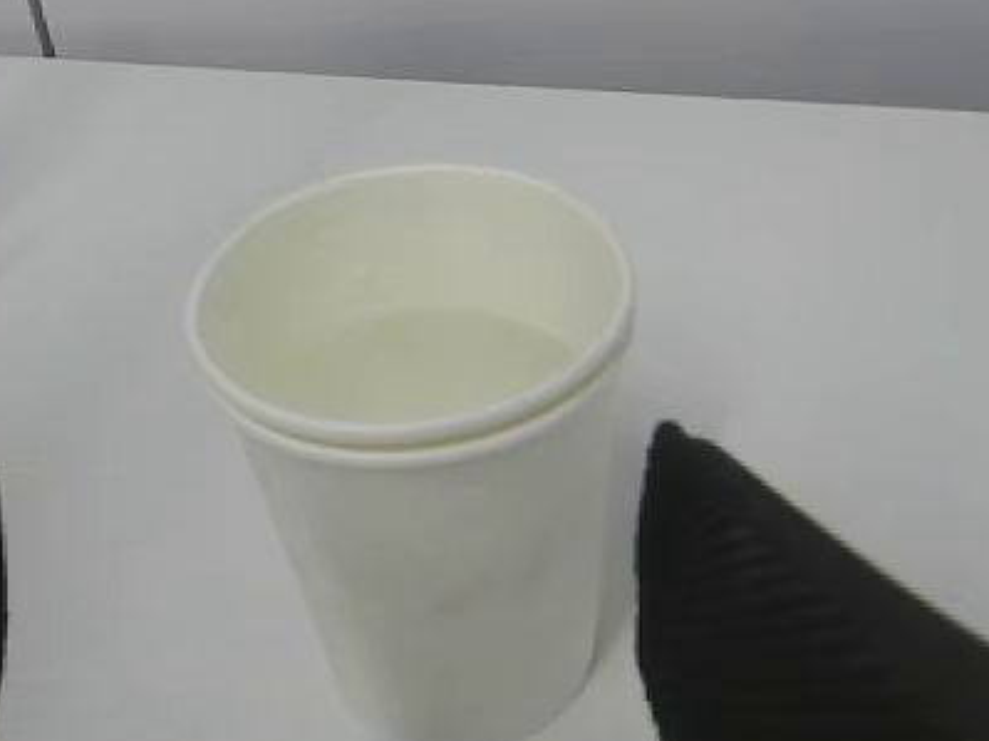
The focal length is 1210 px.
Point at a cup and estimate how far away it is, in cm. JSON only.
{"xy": [410, 333], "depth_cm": 24.3}
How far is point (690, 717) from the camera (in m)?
0.106
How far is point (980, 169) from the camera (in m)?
0.370
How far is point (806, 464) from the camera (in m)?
0.279
